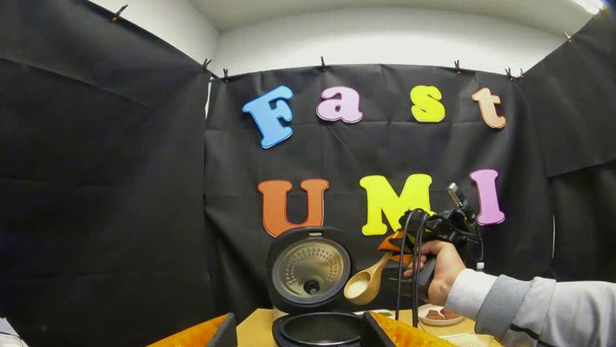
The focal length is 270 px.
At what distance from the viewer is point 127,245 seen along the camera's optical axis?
2.399 feet

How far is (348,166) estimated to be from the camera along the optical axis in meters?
1.175

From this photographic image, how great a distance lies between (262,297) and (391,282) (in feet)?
2.842

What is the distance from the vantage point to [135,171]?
825mm

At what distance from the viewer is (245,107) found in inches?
50.31

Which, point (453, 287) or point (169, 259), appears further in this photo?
point (169, 259)

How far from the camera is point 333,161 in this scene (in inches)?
46.63

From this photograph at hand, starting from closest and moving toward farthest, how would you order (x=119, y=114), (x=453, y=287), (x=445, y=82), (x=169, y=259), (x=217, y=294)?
(x=453, y=287), (x=119, y=114), (x=169, y=259), (x=217, y=294), (x=445, y=82)

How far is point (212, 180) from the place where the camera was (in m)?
1.168

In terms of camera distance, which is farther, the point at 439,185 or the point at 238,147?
the point at 238,147

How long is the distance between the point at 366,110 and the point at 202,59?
1429 millimetres

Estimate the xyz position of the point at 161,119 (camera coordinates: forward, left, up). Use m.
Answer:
(0.962, 0.612, 0.278)

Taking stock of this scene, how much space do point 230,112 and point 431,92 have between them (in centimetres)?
103.6

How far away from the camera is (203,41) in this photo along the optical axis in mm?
1793

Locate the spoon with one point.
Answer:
(368,282)

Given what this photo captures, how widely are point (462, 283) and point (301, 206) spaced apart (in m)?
0.902

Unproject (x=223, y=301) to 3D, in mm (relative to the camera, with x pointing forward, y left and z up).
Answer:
(1021, 392, -652)

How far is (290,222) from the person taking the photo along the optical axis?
111.8 cm
